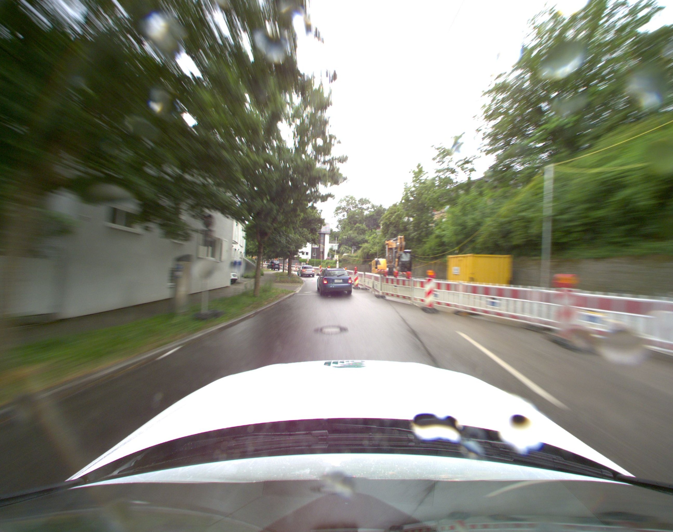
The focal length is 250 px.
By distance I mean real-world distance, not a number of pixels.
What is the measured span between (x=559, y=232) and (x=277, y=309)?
39.1 feet

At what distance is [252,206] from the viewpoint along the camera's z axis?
803cm

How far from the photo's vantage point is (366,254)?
40.1m

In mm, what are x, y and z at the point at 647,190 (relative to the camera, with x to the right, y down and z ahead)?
(9193, -2202, 7568)

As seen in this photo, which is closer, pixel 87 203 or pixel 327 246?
pixel 87 203

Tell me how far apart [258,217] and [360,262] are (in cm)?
3383

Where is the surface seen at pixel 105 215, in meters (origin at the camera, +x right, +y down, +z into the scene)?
(-6.90, -1.41, 7.36)

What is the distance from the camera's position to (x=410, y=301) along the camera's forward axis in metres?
10.7

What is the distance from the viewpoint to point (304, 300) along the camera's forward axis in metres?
11.2

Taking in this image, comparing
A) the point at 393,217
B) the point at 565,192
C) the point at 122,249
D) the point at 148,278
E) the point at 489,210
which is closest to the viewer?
the point at 122,249

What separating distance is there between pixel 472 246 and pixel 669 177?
35.5 ft

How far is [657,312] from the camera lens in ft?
15.4

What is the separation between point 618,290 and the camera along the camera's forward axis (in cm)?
721

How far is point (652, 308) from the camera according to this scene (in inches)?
187

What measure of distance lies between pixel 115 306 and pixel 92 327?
3.20 m

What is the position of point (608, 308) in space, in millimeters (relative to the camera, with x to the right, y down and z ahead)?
(5620, 910, 5289)

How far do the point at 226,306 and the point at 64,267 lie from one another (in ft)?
13.3

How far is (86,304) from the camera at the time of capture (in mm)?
6903

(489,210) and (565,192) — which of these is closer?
(565,192)

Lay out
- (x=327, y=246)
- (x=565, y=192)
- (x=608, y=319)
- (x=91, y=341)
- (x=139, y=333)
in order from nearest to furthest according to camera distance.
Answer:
(x=91, y=341), (x=139, y=333), (x=608, y=319), (x=565, y=192), (x=327, y=246)

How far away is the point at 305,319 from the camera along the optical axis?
292 inches

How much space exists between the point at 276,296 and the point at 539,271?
12547 mm
